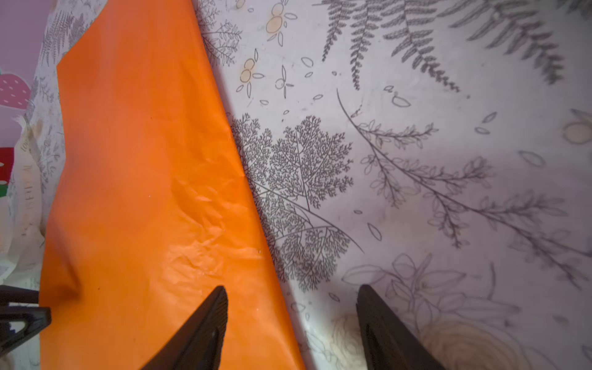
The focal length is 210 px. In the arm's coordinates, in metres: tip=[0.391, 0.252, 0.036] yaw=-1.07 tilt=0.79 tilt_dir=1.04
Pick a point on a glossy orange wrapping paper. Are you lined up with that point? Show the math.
Glossy orange wrapping paper: at (155, 233)
Where the gripper would land, going straight down: (306, 287)
Offset right in the picture ≈ -0.129 m
Offset up in the picture ≈ 0.025 m
Picture right, in the arm's axes = (cos(yaw), sin(yaw)) = (cos(-1.07), sin(-1.07)) = (0.480, -0.877)
Picture up, in the arm's axes = (-sin(yaw), cos(yaw)) = (0.877, 0.480)
Move = offset right × picture right + offset up × picture up = -0.129 × (0.480, -0.877) + 0.025 × (0.877, 0.480) = (-0.040, 0.125) m
Target = tip + move = (0.391, 0.252) + (-0.040, 0.125) = (0.351, 0.377) m
Length of the move = √((-0.040)² + 0.125²) = 0.131 m
Lined up (within 0.02 m)? 0.131 ≥ 0.02, so no
